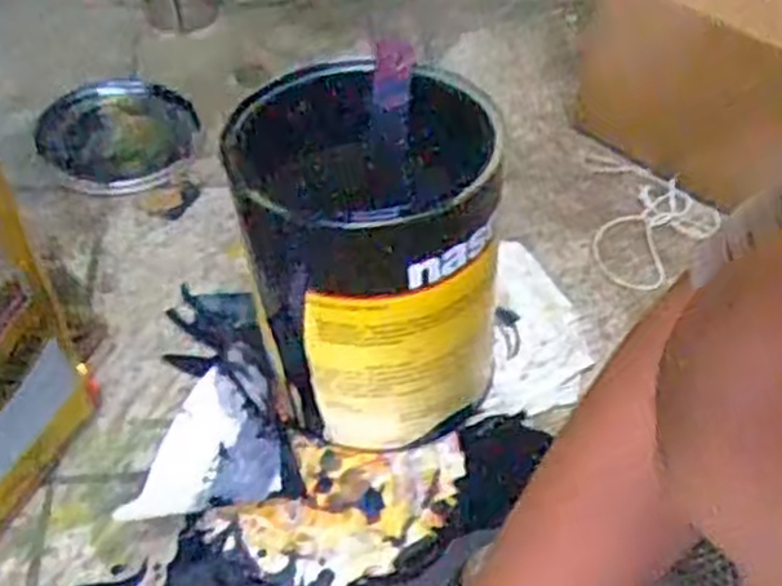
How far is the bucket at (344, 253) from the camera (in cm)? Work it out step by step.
Edge pixels: (361, 57), (361, 448)
True size ≈ 26.2 cm
Size in the image = 448 - 57 = 391 px
Focal length ≈ 920 px
Distance = focal length * true size / size in the image = 920 * 26.2 / 391 = 61.6 cm
